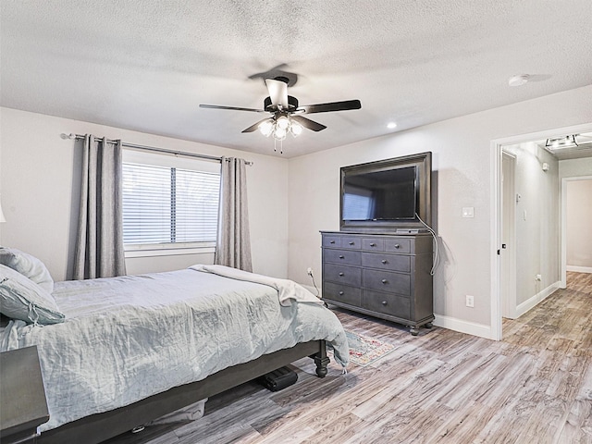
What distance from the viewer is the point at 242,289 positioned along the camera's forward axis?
2314 mm

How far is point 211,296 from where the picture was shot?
2.13m

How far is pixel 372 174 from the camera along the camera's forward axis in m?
4.24

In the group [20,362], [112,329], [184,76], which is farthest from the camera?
[184,76]

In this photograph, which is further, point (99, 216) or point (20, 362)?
point (99, 216)

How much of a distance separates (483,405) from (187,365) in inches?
76.3

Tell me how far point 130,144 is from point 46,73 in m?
1.48

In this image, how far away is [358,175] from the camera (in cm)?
443

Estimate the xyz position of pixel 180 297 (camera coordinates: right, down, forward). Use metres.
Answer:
(-0.75, 0.49, 2.11)

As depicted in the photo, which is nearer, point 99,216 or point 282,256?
point 99,216

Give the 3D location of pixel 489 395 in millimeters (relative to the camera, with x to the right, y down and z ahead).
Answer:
(1368, 1224, 2291)

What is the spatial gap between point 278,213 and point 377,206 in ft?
6.48

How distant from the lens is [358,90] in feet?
9.32

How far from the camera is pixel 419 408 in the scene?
2143 mm

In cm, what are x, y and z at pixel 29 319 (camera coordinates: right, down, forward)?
(-125, 46, 151)

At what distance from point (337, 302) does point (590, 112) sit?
10.5 ft

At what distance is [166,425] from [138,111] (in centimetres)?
286

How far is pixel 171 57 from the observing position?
2.29m

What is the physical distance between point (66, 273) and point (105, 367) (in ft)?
8.35

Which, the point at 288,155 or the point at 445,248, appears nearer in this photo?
the point at 445,248

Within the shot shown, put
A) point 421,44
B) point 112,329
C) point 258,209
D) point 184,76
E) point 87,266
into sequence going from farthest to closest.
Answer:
point 258,209 → point 87,266 → point 184,76 → point 421,44 → point 112,329

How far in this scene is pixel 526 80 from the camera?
2.61 meters

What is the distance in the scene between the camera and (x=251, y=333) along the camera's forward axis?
214cm
